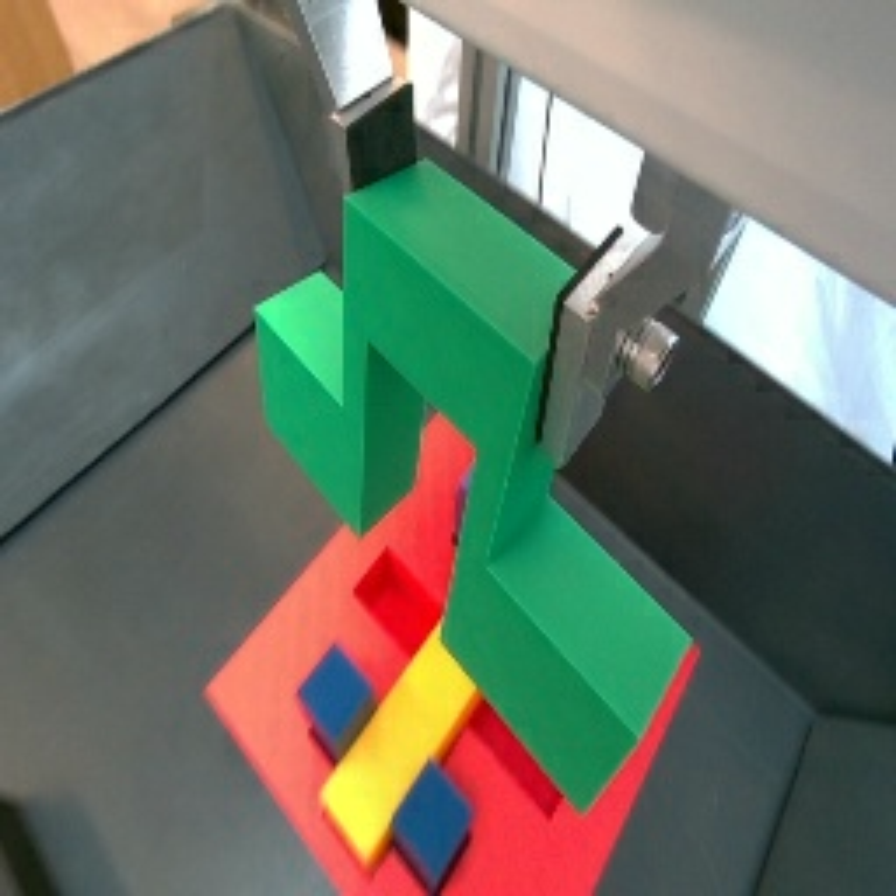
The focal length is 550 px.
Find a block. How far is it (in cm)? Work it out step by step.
Location: (432, 827)
Opposite edges: (399, 809), (463, 845)
Size in pixels = √((463 - 399)² + (845 - 809)²) = 73 px
Actual size ≈ 3.3 cm
Distance = focal length × actual size / size in pixels = 550 × 3.3 / 73 = 24.9 cm
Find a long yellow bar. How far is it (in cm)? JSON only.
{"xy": [435, 698], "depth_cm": 31.6}
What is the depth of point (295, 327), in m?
0.199
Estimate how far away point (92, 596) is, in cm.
42.0
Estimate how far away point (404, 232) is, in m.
0.137
